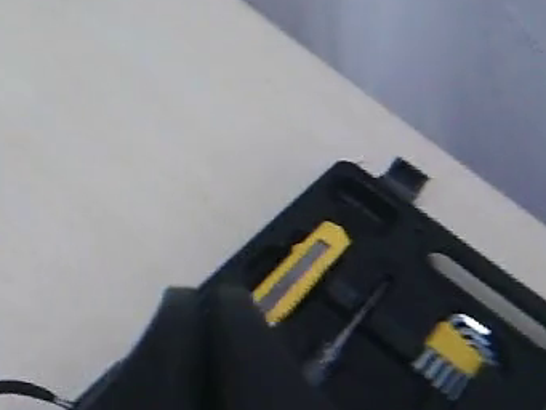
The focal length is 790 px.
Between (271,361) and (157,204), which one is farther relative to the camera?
(157,204)

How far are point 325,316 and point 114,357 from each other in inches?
5.37

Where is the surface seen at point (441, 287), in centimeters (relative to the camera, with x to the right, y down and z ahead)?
(11.2, 5.5, 55.8)

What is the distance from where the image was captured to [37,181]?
0.538m

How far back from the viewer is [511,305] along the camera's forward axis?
57.9 centimetres

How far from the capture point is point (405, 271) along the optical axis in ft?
1.830

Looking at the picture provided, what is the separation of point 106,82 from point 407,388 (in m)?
0.324

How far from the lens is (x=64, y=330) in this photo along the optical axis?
1.550 ft

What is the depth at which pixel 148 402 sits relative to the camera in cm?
8.3

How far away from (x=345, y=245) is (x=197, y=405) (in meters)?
0.460

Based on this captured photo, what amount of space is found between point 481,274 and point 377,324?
0.103 meters

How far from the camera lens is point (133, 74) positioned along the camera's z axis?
2.100 feet

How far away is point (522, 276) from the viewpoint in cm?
62.2

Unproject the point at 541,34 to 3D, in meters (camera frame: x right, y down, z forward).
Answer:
(0.308, -0.198, 0.947)

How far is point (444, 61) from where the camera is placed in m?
1.033

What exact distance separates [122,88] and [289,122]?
0.463ft

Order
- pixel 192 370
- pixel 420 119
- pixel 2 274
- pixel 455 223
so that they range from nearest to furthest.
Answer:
pixel 192 370
pixel 2 274
pixel 455 223
pixel 420 119

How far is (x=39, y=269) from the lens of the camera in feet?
1.621

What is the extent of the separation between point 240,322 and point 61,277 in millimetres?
413

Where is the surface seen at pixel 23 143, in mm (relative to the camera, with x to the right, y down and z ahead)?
(-181, -44, 557)

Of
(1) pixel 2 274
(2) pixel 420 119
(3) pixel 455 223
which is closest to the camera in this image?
(1) pixel 2 274

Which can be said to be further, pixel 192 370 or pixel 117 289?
pixel 117 289
